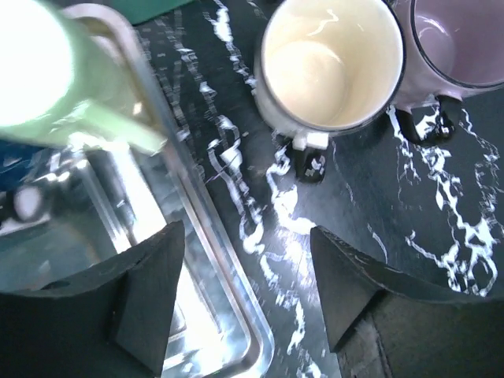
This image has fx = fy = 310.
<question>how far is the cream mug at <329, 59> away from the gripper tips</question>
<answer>0.177 meters.</answer>
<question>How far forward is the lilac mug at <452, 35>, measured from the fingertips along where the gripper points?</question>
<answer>0.187 meters.</answer>
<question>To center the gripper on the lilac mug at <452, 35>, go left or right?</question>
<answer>Right.</answer>
